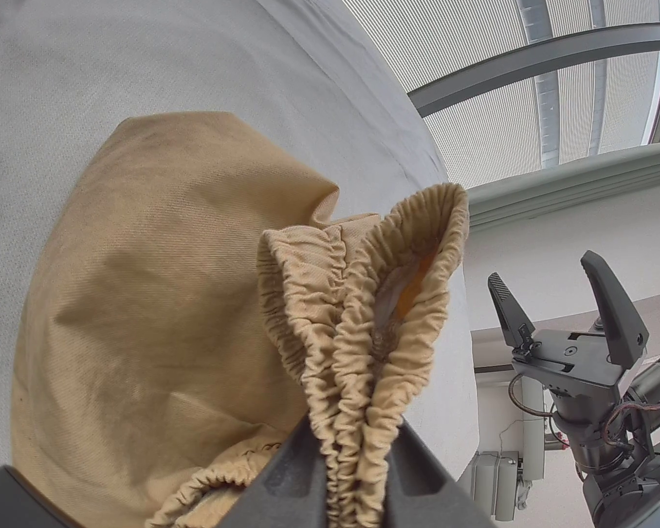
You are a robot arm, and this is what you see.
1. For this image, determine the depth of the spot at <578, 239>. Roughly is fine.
Approximately 127 cm.
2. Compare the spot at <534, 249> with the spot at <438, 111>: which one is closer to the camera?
The spot at <438, 111>.
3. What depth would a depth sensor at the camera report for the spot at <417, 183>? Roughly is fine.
Approximately 65 cm.
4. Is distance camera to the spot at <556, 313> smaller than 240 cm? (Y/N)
Y.
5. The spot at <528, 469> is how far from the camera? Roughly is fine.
Approximately 130 cm.
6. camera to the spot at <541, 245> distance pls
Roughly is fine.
Approximately 143 cm.
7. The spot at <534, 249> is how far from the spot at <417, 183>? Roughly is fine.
Approximately 147 cm.
